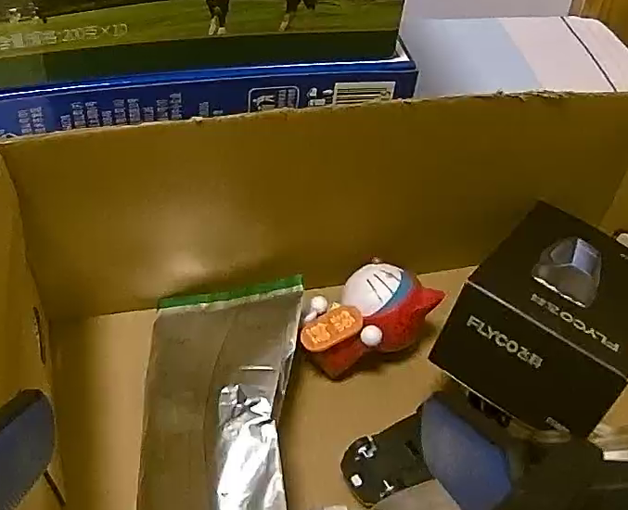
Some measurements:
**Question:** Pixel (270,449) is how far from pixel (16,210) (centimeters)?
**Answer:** 14.3 cm

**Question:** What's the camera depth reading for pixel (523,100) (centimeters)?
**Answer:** 30.7 cm

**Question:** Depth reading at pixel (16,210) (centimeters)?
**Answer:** 27.0 cm

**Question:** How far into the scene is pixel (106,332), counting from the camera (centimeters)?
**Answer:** 35.0 cm

